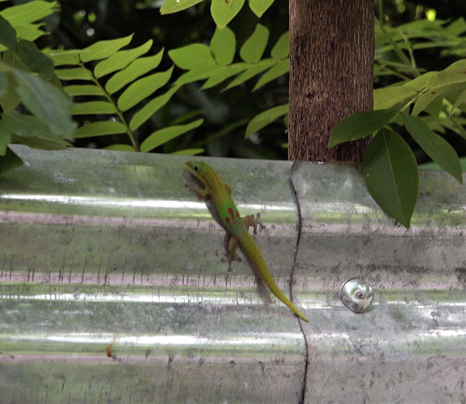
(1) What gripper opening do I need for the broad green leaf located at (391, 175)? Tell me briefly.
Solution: Close to 3 centimeters.
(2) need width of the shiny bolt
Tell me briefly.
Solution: My estimate is 2 centimeters.
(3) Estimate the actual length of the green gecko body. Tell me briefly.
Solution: About 12 centimeters, I think.
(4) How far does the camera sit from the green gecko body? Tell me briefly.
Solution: The green gecko body sits about 42 centimeters away.
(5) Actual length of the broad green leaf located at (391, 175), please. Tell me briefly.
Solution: It's 6 centimeters long.
